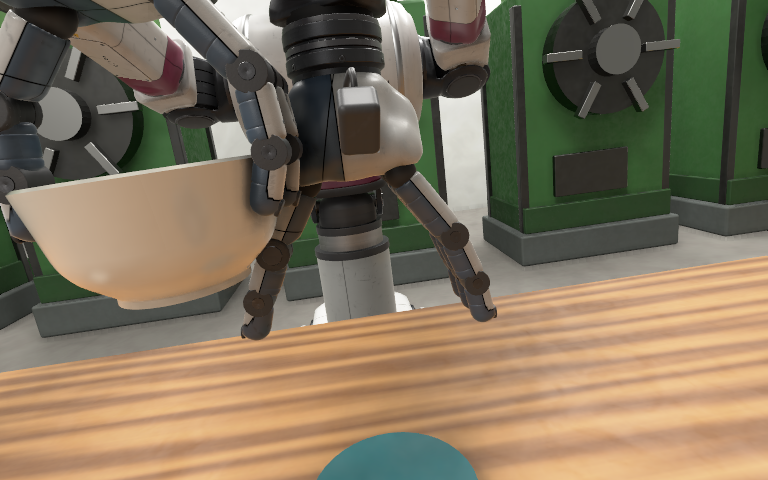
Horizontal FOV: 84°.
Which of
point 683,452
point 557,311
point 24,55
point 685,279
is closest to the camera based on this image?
point 24,55

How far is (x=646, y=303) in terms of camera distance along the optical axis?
1.689 ft

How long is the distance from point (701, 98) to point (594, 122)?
1.049m

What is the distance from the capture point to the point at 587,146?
2.864 metres

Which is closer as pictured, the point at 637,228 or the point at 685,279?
the point at 685,279

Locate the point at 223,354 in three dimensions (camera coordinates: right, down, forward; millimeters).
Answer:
(-195, 139, 519)

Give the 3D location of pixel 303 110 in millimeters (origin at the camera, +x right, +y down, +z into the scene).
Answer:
(-45, -73, 240)

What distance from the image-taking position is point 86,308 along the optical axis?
8.910ft

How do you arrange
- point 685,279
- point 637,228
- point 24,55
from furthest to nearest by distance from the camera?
point 637,228, point 685,279, point 24,55

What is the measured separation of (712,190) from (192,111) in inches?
144.86

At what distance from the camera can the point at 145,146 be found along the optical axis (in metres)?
2.595

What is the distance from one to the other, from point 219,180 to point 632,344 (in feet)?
1.402

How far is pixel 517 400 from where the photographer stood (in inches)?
14.43

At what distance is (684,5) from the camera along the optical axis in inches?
125.90

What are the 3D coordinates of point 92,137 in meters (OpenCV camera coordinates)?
(-1.659, -0.583, 2.426)

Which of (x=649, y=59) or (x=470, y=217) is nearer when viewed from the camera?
(x=649, y=59)

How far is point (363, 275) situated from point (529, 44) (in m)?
2.422

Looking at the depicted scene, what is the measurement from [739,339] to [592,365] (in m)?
0.152

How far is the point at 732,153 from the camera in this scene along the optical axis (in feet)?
9.766

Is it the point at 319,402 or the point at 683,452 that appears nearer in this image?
the point at 683,452

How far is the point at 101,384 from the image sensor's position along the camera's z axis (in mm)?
483

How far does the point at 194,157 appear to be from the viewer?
2.903m

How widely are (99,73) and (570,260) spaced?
122.99 inches
